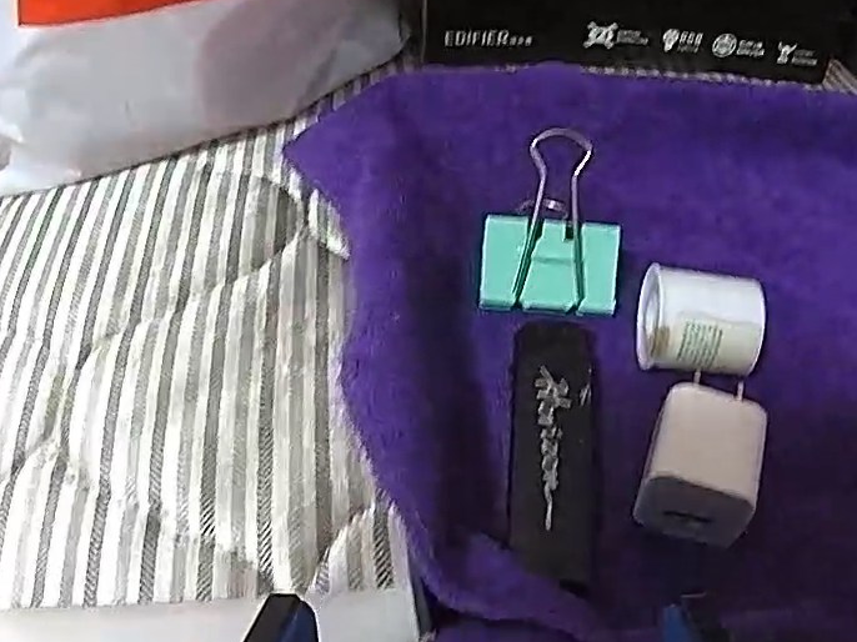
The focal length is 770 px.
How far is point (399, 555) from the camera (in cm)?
19.0
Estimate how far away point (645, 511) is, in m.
0.184
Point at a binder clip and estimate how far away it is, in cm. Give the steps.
Location: (545, 256)
Opposite edges: (488, 216), (611, 224)
Size in pixels = sqrt((611 - 488)^2 + (224 - 216)^2) = 123 px
Physical size ≈ 3.7 cm
Distance = focal length * physical size / size in pixels = 770 * 3.7 / 123 = 23.2 cm
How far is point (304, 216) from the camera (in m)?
0.264
